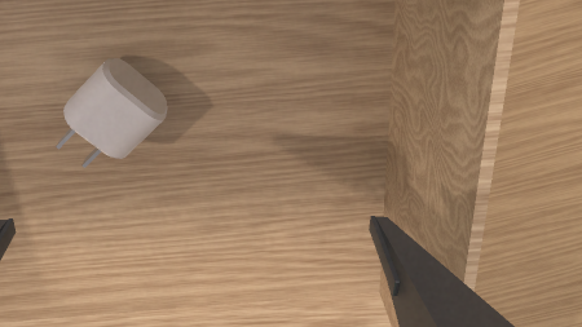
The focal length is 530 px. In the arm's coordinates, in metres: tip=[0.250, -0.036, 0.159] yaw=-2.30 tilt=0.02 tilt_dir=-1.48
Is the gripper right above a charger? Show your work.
Charger: at (114, 110)
Going straight down, the gripper lands at: (203, 95)
Offset right in the picture ≈ -0.032 m
Offset up in the picture ≈ 0.005 m, after correcting for the viewing angle (in raw pixels, the point is below the landing spot)
Picture right, in the arm's axes = (cos(yaw), sin(yaw)) = (cos(-2.30), sin(-2.30)) = (-0.666, -0.746)
Picture up, in the arm's axes = (-sin(yaw), cos(yaw)) = (0.746, -0.666)
Move = offset right × picture right + offset up × picture up = -0.032 × (-0.666, -0.746) + 0.005 × (0.746, -0.666) = (0.025, 0.021) m
Goal = tip + move = (0.250, -0.036) + (0.025, 0.021) = (0.275, -0.015) m
Distance to move = √(0.025² + 0.021²) = 0.033 m
Lined up (within 0.02 m)? 0.033 ≥ 0.02, so no
